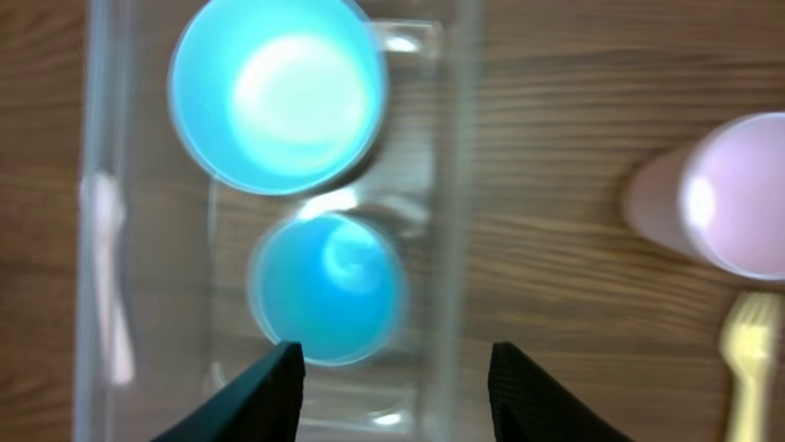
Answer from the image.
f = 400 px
Relative to the end effector, the blue cup seen at [279, 69] falls on the left.
Relative to the end effector, the container seen at [169, 337] falls on the left.
Relative to the end effector, the pink cup seen at [704, 200] falls on the right.
To be level with the container seen at [169, 337], the gripper must still advance 16.1 centimeters.
To be level with the blue cup seen at [279, 69], the gripper must still advance 20.8 centimeters.
